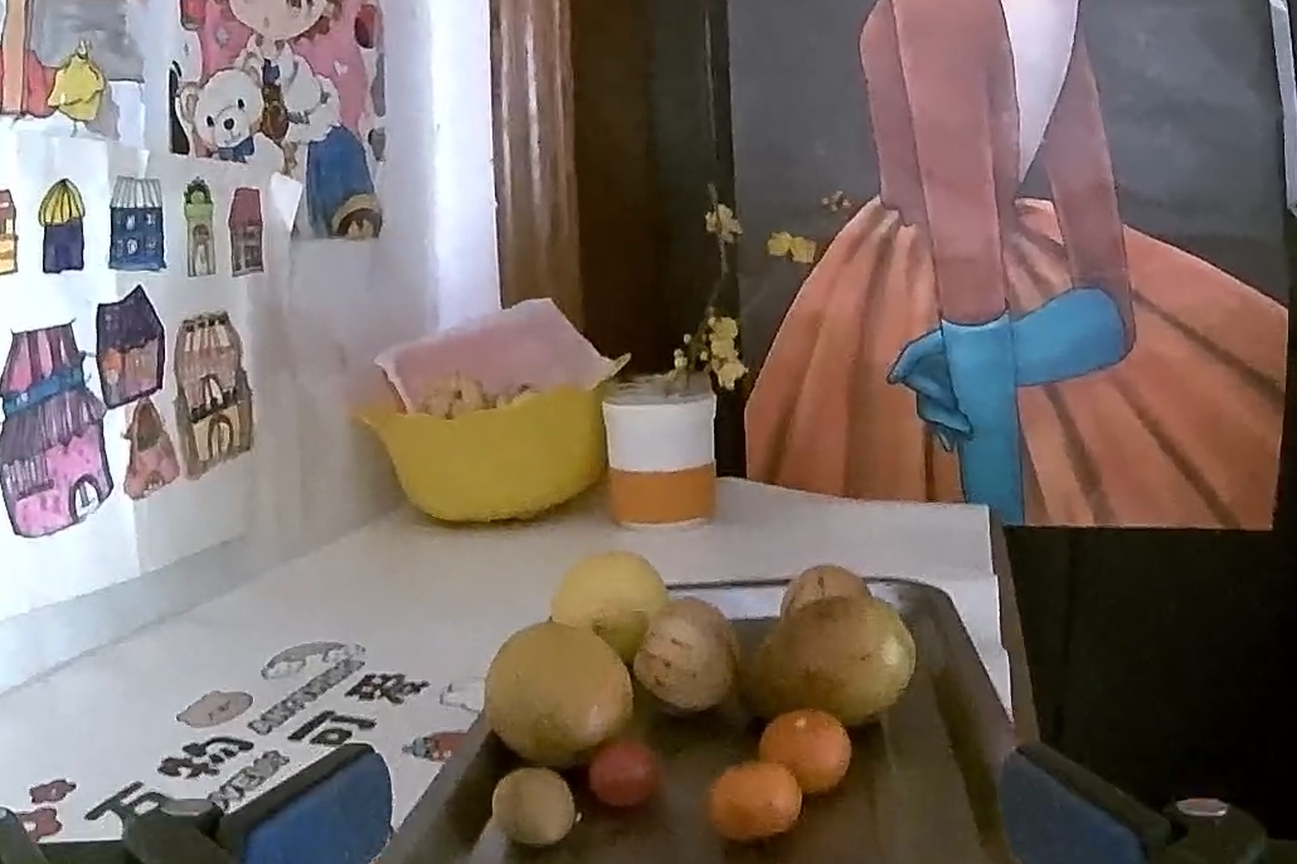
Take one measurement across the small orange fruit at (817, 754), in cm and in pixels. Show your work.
True size: about 3.1 cm
Edge pixels: (774, 719), (844, 776)
Size in pixels = sqrt((844 - 774)^2 + (776 - 719)^2) = 90 px
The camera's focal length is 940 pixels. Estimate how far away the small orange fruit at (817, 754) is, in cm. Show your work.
Depth = focal length * true size / size in pixels = 940 * 3.1 / 90 = 32.4 cm
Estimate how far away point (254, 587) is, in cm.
57.9
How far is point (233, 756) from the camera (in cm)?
35.3
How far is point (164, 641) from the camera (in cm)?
48.2
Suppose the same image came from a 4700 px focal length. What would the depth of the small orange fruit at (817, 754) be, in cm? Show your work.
Depth = focal length * true size / size in pixels = 4700 * 3.1 / 90 = 161.9 cm
